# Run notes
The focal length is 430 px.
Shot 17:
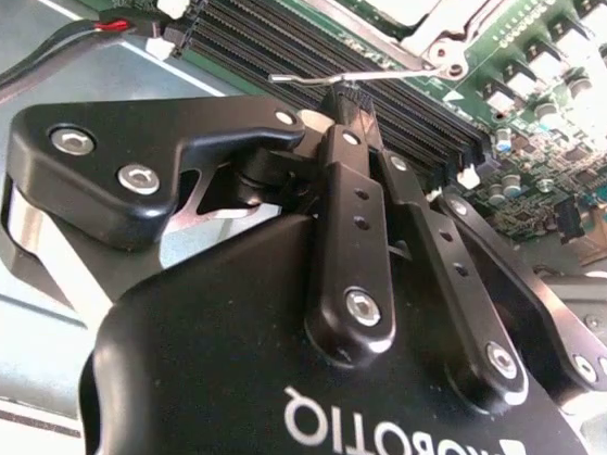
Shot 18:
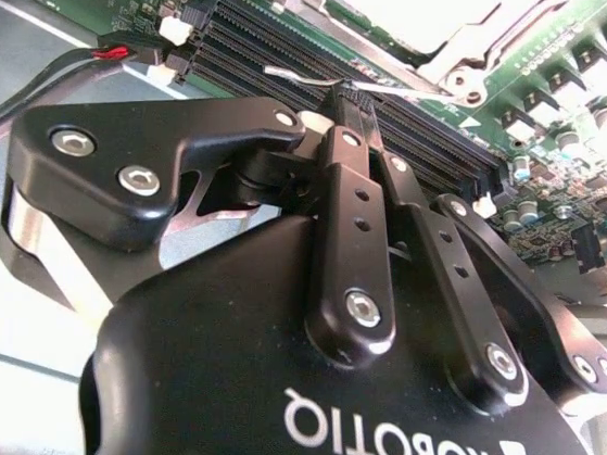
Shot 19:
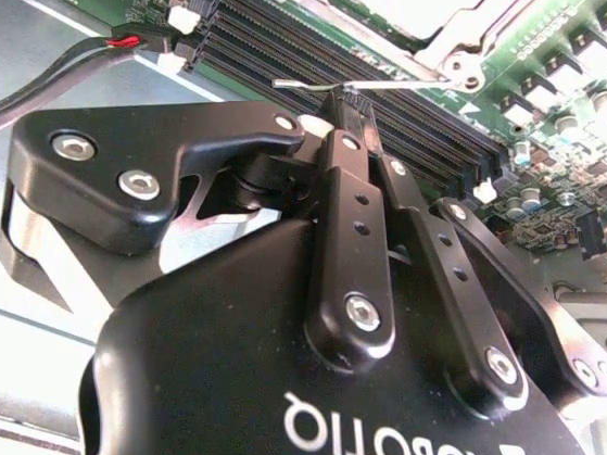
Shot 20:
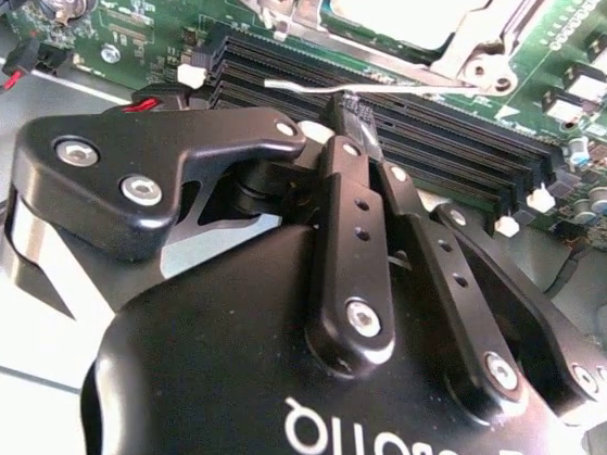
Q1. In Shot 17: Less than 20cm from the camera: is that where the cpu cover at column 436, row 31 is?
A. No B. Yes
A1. B.

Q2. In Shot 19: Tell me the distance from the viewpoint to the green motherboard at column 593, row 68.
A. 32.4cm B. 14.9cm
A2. B.

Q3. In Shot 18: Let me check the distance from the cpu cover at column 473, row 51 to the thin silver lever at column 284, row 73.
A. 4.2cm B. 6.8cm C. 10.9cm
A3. B.

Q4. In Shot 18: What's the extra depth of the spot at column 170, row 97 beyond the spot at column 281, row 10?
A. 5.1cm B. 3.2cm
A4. B.

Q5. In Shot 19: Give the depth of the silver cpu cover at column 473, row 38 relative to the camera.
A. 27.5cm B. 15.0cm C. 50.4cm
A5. B.

